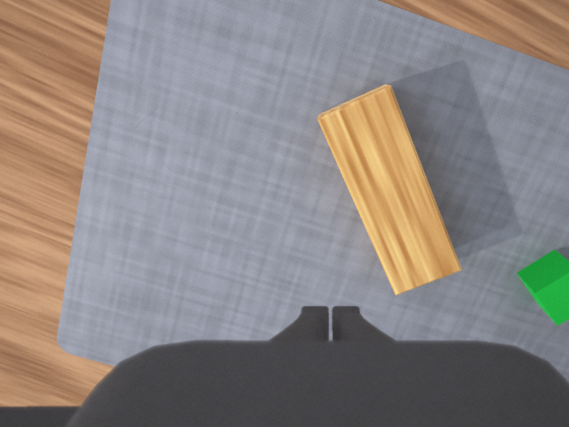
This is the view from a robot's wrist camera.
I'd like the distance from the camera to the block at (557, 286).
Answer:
About 239 mm.
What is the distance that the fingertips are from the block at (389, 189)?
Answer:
About 107 mm.
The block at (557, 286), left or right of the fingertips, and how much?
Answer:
126 mm right.
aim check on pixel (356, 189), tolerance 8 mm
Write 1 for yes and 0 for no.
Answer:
0
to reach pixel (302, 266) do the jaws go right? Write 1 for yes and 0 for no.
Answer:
0
